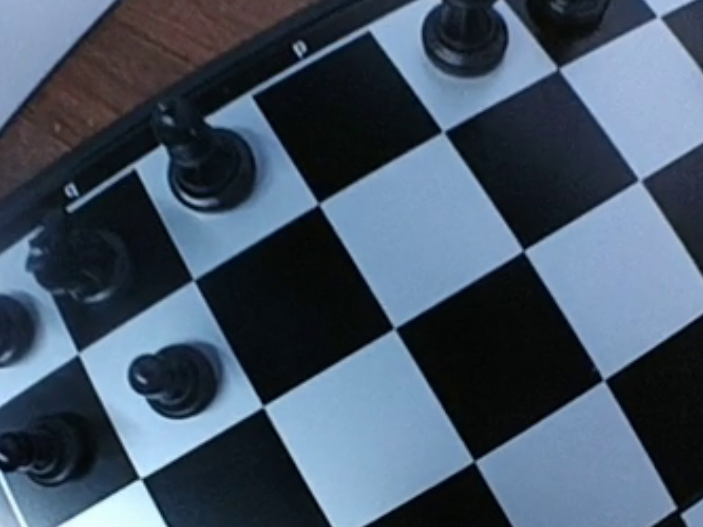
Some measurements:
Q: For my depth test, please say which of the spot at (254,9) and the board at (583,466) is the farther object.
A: the spot at (254,9)
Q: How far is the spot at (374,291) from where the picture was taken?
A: roughly 15 centimetres
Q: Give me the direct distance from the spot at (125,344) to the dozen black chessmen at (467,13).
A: roughly 10 centimetres
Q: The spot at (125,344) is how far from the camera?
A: roughly 15 centimetres
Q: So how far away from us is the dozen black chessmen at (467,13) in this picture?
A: roughly 14 centimetres
